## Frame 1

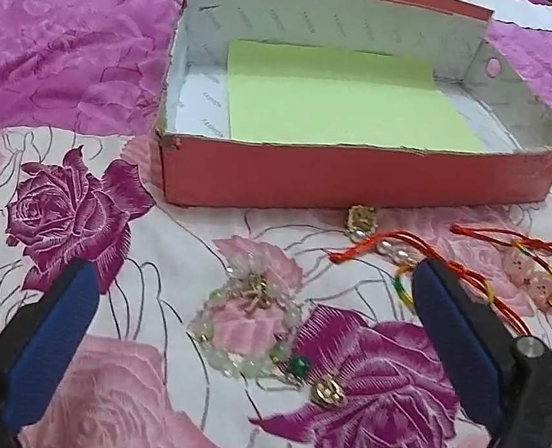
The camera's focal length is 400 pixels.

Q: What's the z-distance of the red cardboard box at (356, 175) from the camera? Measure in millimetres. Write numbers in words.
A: one hundred ninety-eight millimetres
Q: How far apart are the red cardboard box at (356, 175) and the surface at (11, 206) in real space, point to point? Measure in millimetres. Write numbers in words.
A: one hundred eighty-two millimetres
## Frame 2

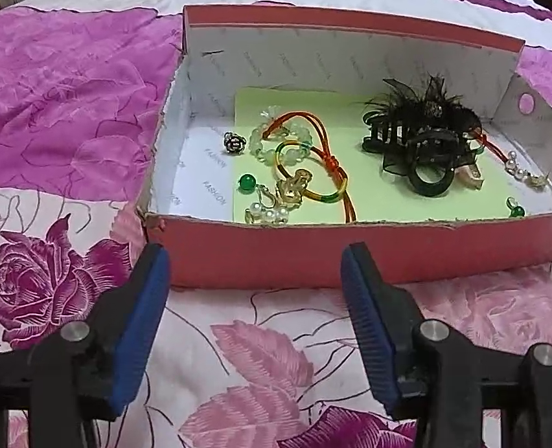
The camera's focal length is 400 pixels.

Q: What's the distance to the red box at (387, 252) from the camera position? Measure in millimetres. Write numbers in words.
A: one hundred sixty-seven millimetres
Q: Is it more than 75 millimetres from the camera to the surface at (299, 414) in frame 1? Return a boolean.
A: true
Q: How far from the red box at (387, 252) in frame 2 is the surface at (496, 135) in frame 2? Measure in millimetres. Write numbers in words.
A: two hundred thirteen millimetres
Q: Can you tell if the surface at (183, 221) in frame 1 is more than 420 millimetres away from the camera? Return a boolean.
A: false
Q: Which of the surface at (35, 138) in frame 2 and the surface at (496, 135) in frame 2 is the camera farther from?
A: the surface at (496, 135) in frame 2
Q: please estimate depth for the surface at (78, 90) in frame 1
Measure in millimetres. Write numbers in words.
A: two hundred fifty-six millimetres
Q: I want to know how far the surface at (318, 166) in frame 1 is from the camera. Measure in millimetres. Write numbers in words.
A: one hundred ninety millimetres
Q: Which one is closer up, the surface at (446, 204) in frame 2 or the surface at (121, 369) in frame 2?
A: the surface at (121, 369) in frame 2
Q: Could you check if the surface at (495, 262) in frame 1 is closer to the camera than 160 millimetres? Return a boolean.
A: false
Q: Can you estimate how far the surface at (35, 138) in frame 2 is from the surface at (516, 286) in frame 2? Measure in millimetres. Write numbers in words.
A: three hundred twenty-five millimetres
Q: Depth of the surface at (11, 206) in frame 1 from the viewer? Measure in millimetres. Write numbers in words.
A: one hundred seventy-eight millimetres
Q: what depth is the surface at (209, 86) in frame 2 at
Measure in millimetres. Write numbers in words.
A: two hundred seventy-five millimetres
